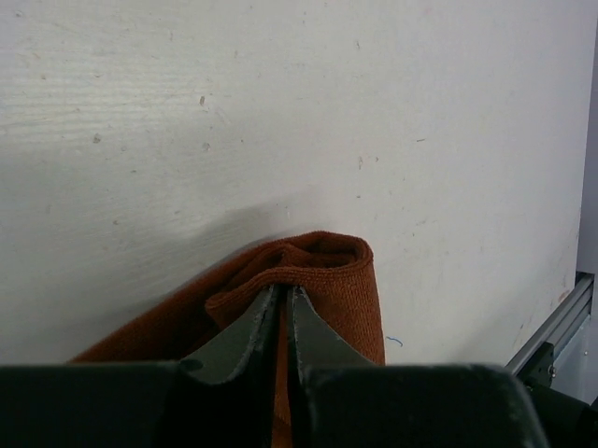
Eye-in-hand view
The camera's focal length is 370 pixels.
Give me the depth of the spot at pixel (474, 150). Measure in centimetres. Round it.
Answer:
30 cm
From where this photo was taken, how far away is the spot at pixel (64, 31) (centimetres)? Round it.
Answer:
12 cm
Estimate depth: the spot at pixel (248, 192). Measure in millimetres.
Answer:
172 mm
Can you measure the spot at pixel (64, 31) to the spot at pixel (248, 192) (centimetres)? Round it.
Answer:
9 cm
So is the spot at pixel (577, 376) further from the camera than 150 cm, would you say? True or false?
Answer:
False
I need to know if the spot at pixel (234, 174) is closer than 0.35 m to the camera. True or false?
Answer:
True
